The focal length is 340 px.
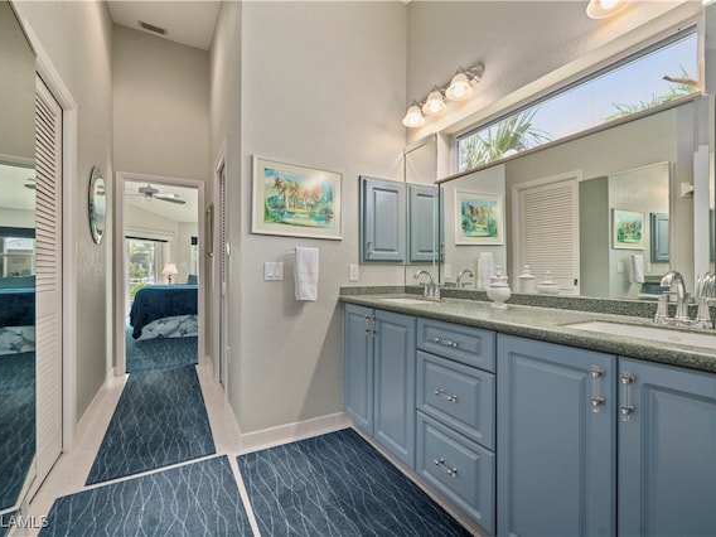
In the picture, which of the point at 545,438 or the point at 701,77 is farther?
the point at 701,77

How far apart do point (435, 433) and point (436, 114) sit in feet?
6.92

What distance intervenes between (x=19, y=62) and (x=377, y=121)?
78.4 inches

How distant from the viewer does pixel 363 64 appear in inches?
103

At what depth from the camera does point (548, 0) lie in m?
1.77

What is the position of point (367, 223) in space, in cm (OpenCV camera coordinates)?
(7, -33, 257)

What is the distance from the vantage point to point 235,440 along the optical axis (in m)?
2.20

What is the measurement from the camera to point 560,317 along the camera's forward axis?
4.99ft

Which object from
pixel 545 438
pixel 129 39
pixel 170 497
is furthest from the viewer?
pixel 129 39

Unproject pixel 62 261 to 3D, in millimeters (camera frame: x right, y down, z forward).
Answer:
(-1739, -41, 2065)

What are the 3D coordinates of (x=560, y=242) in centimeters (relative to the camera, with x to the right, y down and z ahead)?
(107, -14, 180)

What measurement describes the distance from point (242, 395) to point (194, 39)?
3.66 metres

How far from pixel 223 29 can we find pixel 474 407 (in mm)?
3330

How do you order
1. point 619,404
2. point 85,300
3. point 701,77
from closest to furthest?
point 619,404, point 701,77, point 85,300

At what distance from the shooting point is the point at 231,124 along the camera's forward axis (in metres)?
2.46

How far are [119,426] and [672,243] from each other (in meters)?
3.35

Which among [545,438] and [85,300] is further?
[85,300]

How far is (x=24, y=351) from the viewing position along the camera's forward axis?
149cm

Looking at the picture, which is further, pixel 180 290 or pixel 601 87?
pixel 180 290

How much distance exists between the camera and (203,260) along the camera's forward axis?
3893 mm

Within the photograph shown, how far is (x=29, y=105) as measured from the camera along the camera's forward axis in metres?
1.50

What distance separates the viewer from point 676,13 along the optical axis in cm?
135

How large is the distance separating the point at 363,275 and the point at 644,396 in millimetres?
1863
